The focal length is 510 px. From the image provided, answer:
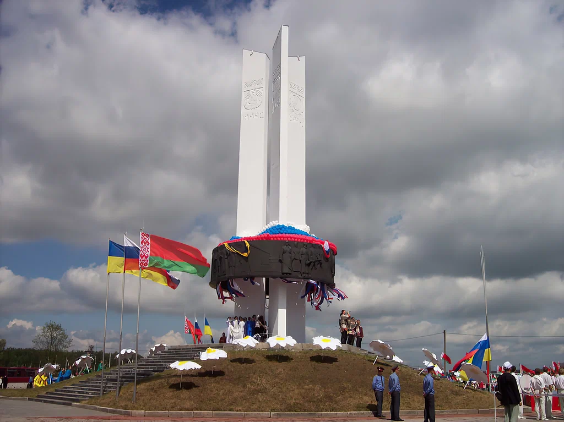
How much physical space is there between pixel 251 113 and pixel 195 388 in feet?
62.0

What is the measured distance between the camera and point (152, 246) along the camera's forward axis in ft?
68.8

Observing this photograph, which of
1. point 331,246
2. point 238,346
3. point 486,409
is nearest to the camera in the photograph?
point 486,409

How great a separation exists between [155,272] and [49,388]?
33.1 ft

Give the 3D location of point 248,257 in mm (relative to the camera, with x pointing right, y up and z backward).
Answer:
(-1893, -2616, -28625)

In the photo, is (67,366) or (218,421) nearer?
(218,421)

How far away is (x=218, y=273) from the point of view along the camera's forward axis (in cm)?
2991

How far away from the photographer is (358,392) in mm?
20078

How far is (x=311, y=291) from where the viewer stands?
30.1 metres

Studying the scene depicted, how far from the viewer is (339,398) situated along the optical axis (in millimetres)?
19281

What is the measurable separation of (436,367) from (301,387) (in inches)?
322

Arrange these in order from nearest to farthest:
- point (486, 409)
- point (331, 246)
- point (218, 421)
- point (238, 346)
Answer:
point (218, 421) < point (486, 409) < point (238, 346) < point (331, 246)

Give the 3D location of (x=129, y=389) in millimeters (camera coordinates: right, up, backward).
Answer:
(-6016, -7071, -20234)

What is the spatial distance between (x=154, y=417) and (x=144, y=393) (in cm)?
237

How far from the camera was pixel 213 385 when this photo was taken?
20047mm

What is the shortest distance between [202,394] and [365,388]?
647 centimetres

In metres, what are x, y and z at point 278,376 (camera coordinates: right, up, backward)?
(-0.13, -6.87, -21.22)

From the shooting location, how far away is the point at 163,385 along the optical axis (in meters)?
20.1

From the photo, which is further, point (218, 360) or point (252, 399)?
point (218, 360)

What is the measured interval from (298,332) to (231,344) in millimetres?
6046

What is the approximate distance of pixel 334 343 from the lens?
2339 centimetres

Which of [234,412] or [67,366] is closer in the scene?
[234,412]

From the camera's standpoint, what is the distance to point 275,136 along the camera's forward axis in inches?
1282
